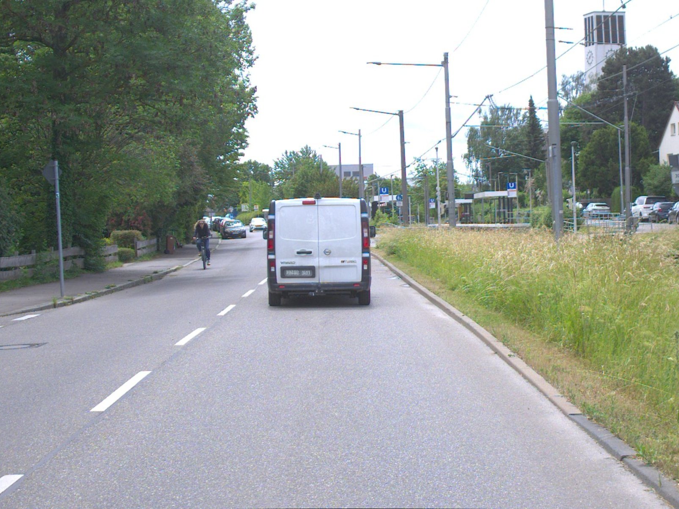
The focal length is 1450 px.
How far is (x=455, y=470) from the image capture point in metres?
8.86

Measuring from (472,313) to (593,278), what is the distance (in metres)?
4.66

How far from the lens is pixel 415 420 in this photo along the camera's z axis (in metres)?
10.9

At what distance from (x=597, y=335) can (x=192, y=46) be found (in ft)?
90.1

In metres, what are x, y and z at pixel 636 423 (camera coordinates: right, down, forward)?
(2.12, 1.19, 10.35)

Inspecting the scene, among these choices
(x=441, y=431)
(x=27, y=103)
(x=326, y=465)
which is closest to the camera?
(x=326, y=465)

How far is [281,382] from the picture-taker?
13619mm

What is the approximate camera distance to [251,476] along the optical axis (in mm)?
8599

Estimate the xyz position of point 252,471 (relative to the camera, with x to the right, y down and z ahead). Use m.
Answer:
(-0.53, 1.31, 8.79)

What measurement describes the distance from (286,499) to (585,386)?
5.00m

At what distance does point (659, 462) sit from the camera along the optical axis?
346 inches

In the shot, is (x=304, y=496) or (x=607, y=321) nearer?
(x=304, y=496)

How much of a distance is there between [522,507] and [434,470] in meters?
1.19

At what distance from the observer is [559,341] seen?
52.9 feet

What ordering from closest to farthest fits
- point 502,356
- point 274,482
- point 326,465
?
point 274,482
point 326,465
point 502,356

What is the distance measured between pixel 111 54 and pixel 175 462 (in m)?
37.4

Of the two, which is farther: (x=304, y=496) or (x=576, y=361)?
(x=576, y=361)

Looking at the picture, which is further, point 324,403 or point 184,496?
point 324,403

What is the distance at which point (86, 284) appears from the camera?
1441 inches

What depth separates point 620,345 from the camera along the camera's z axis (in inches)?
531

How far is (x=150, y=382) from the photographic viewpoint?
1373cm

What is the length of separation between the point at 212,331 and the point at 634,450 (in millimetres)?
10710

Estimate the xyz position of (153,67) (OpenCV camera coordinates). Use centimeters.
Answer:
(-550, -549, 4306)
